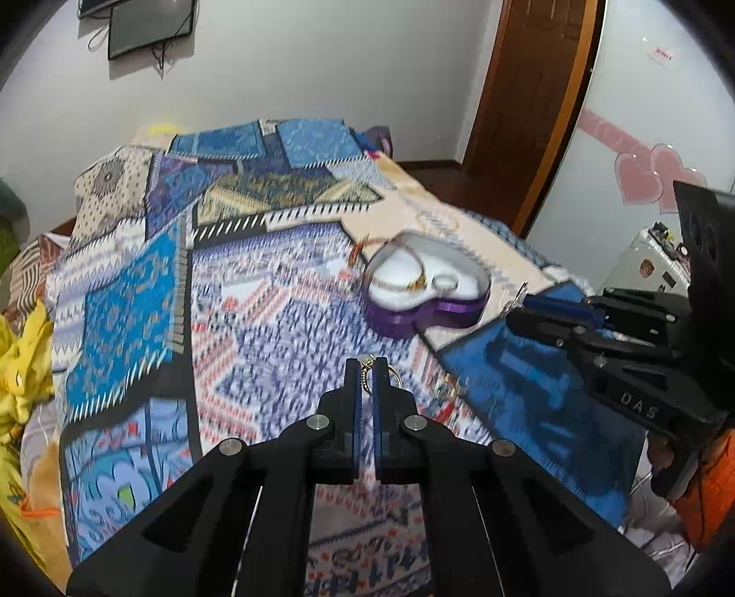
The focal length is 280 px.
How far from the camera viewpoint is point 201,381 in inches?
6.05

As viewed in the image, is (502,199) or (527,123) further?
(502,199)

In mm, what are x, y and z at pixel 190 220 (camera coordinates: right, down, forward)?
(-202, -86, 268)

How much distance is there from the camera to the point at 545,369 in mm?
184

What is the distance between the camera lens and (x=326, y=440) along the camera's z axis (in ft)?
0.238

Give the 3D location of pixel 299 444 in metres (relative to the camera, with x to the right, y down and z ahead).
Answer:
(-0.019, 0.040, 0.068)

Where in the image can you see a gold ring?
[390,374]

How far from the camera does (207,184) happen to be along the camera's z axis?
0.349 metres

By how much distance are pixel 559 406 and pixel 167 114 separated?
154.6cm

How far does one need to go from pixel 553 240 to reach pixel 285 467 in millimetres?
1346

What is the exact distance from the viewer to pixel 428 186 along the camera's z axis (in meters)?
1.819

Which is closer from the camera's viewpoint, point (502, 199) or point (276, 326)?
point (276, 326)

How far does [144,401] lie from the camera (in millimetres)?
126

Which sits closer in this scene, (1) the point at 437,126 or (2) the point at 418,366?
(2) the point at 418,366

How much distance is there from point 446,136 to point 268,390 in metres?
2.225

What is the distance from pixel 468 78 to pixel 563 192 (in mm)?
1284

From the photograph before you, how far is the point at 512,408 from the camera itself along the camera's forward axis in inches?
6.52

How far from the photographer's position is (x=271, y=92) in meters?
1.060

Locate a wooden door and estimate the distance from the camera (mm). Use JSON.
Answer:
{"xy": [528, 105], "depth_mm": 1291}

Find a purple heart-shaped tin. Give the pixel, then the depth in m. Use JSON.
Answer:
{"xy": [427, 312], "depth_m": 0.197}
